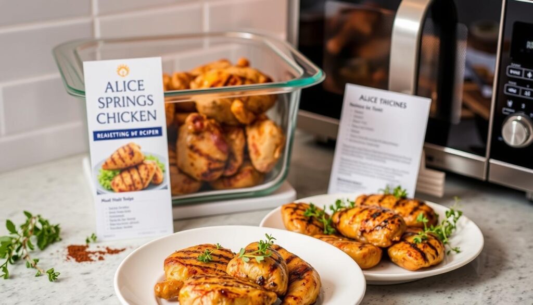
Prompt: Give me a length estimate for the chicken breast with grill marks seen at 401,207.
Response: 8.2 cm.

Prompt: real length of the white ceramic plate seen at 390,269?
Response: 20.6 cm.

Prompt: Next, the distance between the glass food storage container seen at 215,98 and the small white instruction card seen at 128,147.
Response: 10.2 cm.

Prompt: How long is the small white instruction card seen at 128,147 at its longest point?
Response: 17.4 cm.

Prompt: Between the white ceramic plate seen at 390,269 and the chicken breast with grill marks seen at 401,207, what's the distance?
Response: 9.3 cm.

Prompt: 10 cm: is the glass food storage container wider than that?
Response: Yes.

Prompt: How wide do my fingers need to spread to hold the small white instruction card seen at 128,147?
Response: 7.4 cm.

